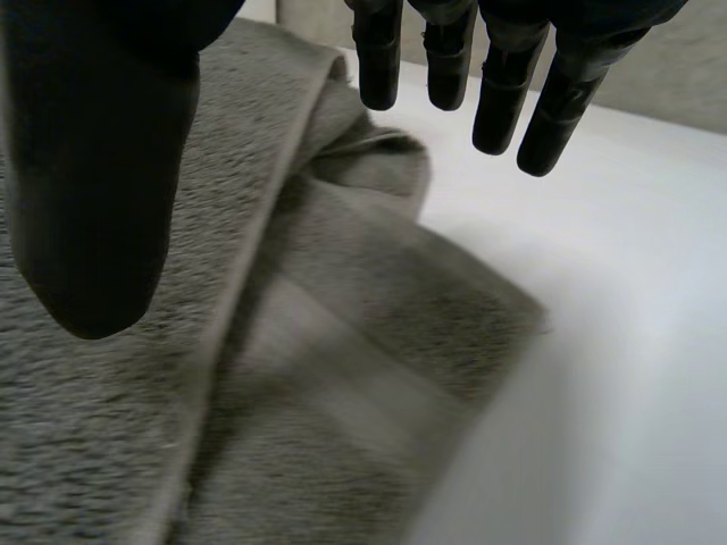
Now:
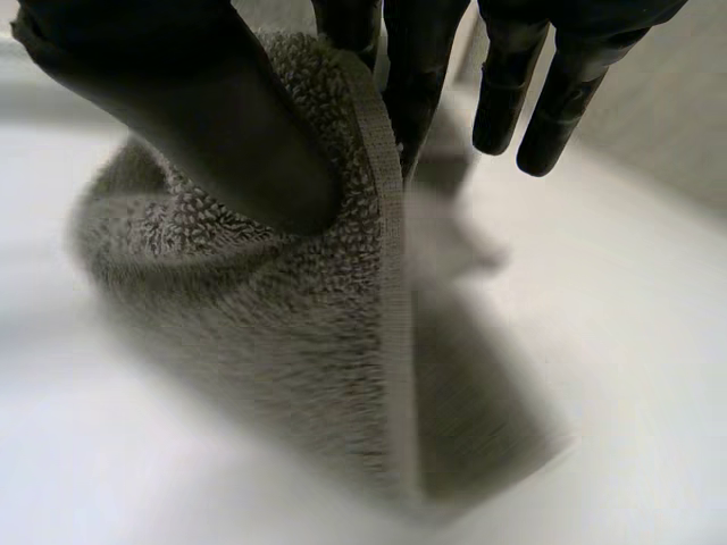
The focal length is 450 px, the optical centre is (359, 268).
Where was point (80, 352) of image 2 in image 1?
out of view
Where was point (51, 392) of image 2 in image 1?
out of view
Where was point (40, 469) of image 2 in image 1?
out of view
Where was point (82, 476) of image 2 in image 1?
out of view
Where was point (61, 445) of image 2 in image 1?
out of view
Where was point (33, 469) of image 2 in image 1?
out of view
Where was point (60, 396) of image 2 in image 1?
out of view
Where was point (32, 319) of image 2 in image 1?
out of view
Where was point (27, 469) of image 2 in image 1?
out of view
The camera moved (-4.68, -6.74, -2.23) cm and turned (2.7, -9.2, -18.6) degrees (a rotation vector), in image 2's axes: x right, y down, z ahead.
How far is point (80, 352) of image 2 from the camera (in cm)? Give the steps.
Match in image 1: out of view, so can't triangulate
Depth by eye ≈ 19.9 cm
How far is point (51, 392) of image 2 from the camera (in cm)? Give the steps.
Match in image 1: out of view, so can't triangulate
Depth by eye ≈ 18.3 cm
